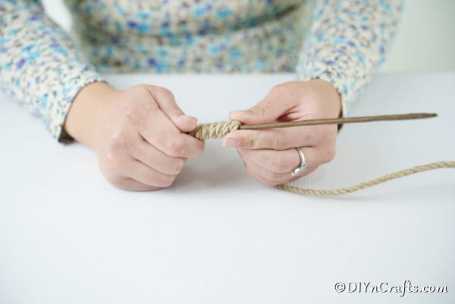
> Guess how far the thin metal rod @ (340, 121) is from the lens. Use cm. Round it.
about 61 cm
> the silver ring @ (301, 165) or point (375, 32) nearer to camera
the silver ring @ (301, 165)
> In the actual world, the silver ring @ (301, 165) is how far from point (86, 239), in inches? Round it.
about 7 in
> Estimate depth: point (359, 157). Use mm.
about 714 mm
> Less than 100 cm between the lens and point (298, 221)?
yes
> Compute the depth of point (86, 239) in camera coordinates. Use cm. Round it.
about 63 cm
